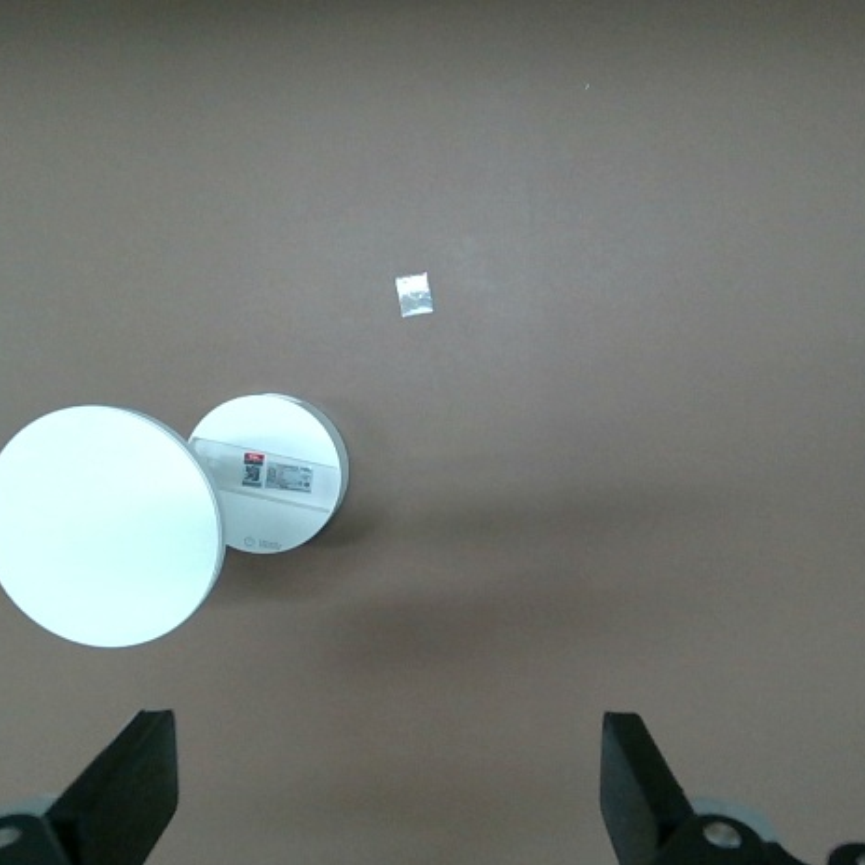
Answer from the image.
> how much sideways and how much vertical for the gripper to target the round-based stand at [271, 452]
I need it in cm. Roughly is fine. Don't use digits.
left eleven centimetres, then up three centimetres
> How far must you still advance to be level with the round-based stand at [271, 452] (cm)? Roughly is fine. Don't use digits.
thirty-seven centimetres
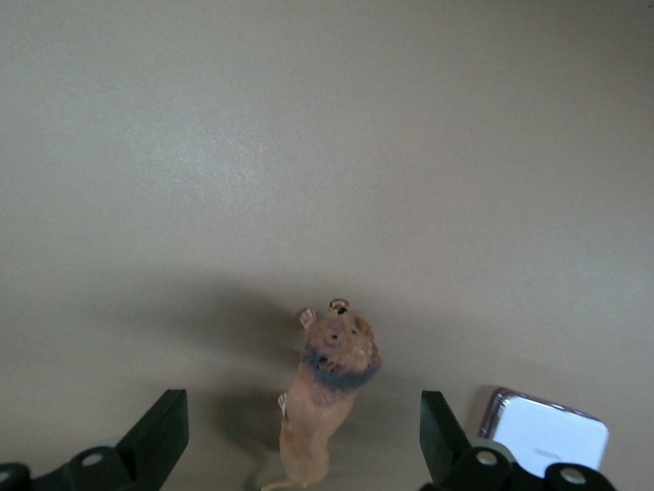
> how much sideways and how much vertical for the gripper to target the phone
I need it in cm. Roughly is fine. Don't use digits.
right fifteen centimetres, then down seven centimetres
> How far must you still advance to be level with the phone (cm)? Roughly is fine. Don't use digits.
nine centimetres
